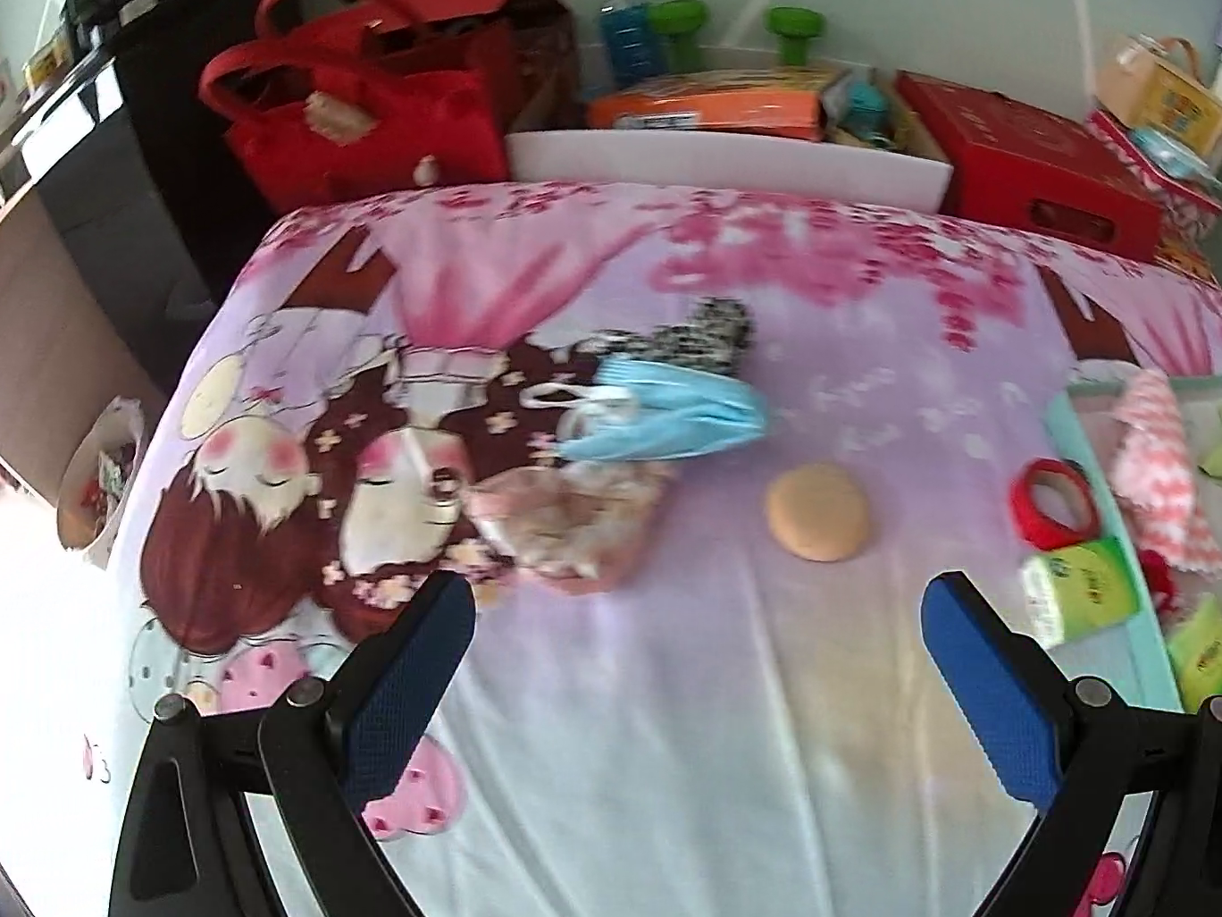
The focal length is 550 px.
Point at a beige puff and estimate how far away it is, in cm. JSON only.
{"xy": [818, 510], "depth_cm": 24.8}
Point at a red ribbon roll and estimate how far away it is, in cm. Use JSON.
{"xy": [1036, 526], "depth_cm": 25.0}
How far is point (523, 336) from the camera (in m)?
0.32
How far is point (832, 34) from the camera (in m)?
0.58
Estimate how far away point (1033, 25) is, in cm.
51.6
